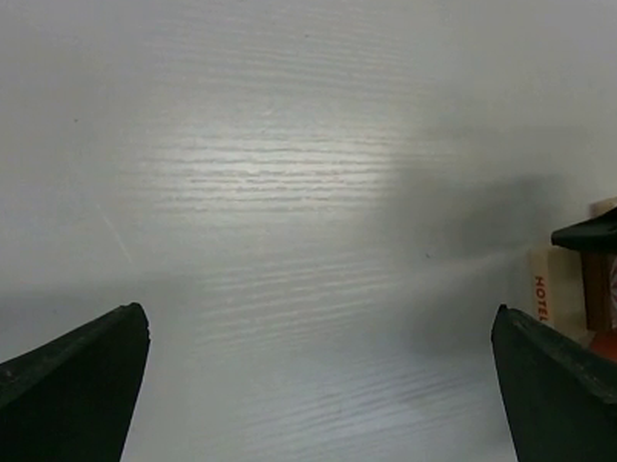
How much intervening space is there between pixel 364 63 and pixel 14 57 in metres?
0.152

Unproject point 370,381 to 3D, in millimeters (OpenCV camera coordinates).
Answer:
(32, 77, 306)

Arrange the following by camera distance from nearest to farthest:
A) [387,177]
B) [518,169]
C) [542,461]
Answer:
[542,461], [387,177], [518,169]

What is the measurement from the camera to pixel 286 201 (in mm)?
282

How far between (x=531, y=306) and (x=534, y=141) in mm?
97

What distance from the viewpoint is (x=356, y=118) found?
0.967 ft

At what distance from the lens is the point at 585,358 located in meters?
0.105

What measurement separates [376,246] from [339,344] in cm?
5.3

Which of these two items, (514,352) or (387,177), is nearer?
(514,352)

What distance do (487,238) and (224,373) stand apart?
163 mm

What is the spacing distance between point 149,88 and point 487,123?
181 millimetres

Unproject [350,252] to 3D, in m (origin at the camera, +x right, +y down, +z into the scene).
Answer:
(0.021, 0.011, 0.297)

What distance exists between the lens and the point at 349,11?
0.952 ft

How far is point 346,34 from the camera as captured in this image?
0.952 ft

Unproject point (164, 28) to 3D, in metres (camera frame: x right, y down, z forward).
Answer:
(-0.059, -0.084, 0.255)

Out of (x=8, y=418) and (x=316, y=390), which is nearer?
(x=8, y=418)

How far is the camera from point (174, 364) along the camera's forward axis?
0.865 ft

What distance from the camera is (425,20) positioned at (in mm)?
309

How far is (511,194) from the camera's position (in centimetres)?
34.0

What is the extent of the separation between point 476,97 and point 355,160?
0.084m

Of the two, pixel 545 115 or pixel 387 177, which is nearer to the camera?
pixel 387 177

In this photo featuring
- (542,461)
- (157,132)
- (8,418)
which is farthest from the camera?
(157,132)

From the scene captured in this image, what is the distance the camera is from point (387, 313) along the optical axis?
308 millimetres
